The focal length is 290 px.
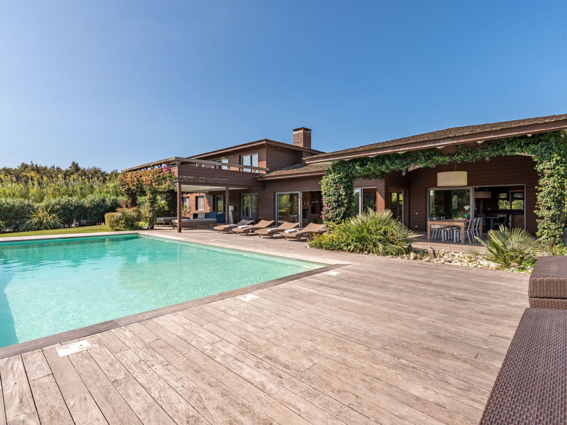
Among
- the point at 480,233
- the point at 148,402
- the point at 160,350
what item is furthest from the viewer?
the point at 480,233

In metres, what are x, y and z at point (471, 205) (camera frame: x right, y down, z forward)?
(7.81, -0.29, 12.05)

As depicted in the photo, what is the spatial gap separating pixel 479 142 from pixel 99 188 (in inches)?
892

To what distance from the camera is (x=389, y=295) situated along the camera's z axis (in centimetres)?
401

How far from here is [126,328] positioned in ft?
9.73

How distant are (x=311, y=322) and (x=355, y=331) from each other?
481mm

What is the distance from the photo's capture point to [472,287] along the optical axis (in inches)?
170

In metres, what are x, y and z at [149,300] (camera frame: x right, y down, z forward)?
(-2.34, 1.53, 5.07)

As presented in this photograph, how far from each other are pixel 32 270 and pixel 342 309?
821cm

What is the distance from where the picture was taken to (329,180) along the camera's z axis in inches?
387

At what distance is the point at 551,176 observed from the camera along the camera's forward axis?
615 cm

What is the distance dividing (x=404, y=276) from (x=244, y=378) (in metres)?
3.81

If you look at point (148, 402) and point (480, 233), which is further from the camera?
point (480, 233)

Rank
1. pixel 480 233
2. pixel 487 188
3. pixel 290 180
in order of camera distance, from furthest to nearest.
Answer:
pixel 290 180 > pixel 487 188 > pixel 480 233

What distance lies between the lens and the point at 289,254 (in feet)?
25.1

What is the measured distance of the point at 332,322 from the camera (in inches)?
121

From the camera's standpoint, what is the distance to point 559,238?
6164mm

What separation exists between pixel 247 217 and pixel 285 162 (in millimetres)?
4162

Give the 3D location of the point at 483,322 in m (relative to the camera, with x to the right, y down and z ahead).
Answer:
(2.07, 1.14, 3.01)

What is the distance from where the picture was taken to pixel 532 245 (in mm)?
5918

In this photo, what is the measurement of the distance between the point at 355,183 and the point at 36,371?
472 inches

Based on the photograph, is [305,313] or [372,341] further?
[305,313]
